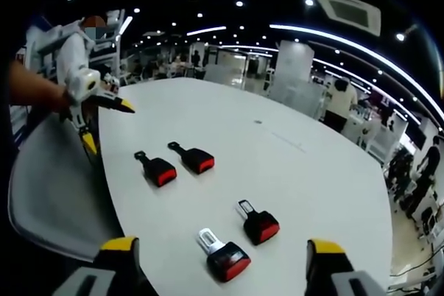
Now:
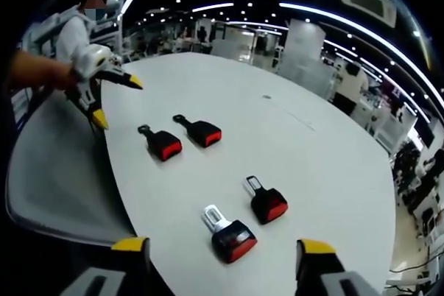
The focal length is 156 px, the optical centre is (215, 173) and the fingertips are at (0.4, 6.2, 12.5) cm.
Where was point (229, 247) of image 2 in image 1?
[223, 267]
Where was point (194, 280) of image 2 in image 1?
out of view
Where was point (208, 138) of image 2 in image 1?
[201, 164]
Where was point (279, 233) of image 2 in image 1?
[272, 253]
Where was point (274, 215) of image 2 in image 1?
[266, 236]
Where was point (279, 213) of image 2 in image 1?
[271, 234]
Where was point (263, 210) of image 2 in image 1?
[255, 232]
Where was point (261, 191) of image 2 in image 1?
[253, 213]
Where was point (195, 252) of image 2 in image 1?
[191, 272]
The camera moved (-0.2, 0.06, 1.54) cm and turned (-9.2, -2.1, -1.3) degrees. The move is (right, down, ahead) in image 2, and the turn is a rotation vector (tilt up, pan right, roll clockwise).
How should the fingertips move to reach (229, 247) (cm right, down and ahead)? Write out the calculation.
Same point in image 1: (223, 267)
Lens distortion: too large to triangulate
Depth by eye ≈ 17.9 cm
Right of the camera ≈ 1.6 cm
Down from the camera ≈ 9.3 cm
Offset = (right, down, depth) − fingertips = (1.6, 9.3, 17.9) − (0.4, 6.2, 12.5) = (1.2, 3.1, 5.4) cm
Between the fingers? no
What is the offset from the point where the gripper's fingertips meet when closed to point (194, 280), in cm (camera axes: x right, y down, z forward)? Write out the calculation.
Same point in image 1: out of view, so can't triangulate
Depth by eye ≈ 16.7 cm
Right of the camera ≈ -2.9 cm
Down from the camera ≈ 14.1 cm
Offset = (right, down, depth) − fingertips = (-2.9, 14.1, 16.7) − (0.4, 6.2, 12.5) = (-3.3, 7.9, 4.2) cm
Between the fingers? no
